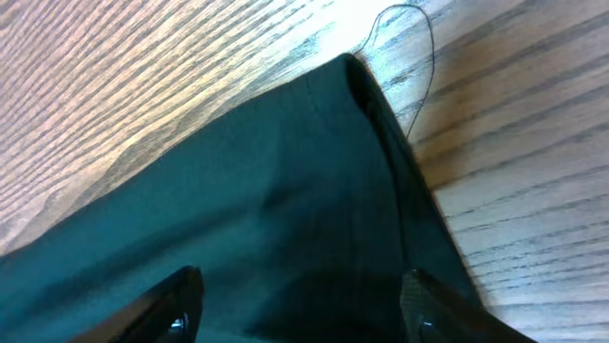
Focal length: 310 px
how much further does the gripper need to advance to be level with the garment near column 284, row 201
About 4.3 cm.
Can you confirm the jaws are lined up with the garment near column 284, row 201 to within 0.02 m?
Yes.
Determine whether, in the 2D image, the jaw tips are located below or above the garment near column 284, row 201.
Below.
